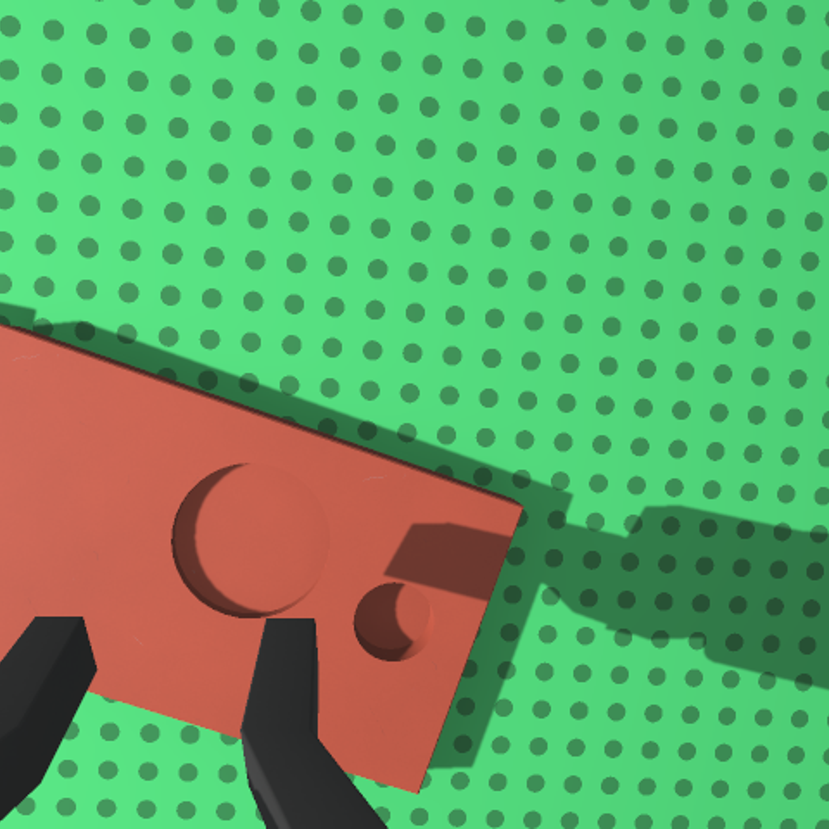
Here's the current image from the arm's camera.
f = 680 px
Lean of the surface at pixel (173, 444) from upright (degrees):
90
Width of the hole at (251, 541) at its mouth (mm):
42
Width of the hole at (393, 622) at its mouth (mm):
22
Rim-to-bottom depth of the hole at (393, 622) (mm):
8
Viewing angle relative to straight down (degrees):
7
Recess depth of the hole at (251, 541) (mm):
4
